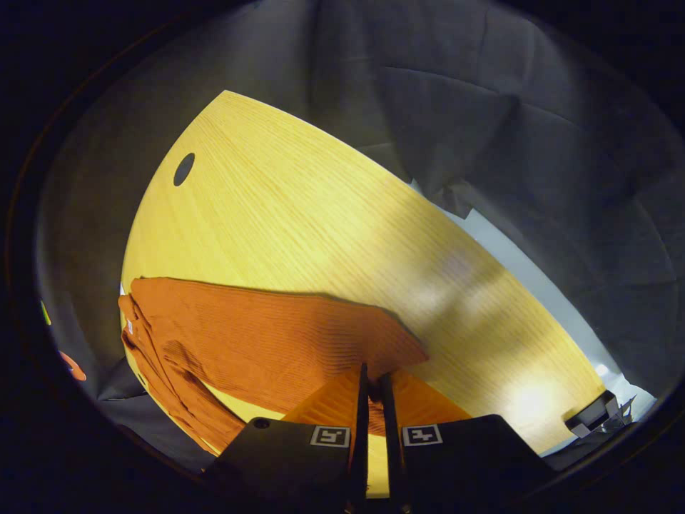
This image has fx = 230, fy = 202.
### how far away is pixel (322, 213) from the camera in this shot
It's about 16.7 centimeters away.

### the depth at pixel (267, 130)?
Close to 20.3 centimeters.

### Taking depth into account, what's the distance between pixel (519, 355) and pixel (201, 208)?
I'd say 34.0 centimeters.

